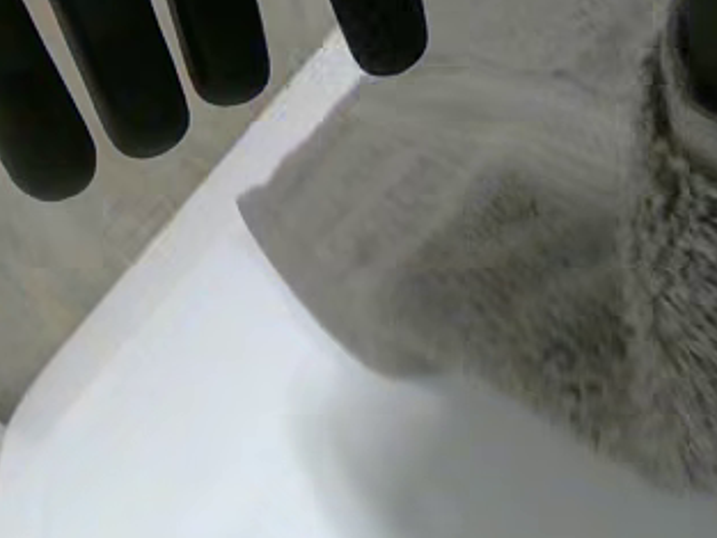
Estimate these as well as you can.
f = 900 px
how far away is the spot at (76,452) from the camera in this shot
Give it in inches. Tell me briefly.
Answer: Around 16.4 inches.
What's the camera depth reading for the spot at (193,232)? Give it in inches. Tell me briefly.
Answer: Depth: 22.1 inches.
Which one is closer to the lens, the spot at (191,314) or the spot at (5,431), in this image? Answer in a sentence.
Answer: The nearer one is the spot at (191,314).
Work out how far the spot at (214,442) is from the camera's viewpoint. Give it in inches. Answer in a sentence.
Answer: The camera is 11.7 inches from the spot at (214,442).
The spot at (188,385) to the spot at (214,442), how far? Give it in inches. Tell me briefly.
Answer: About 2.4 inches, straight-line.
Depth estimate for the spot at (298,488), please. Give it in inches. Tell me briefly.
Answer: Close to 9.5 inches.
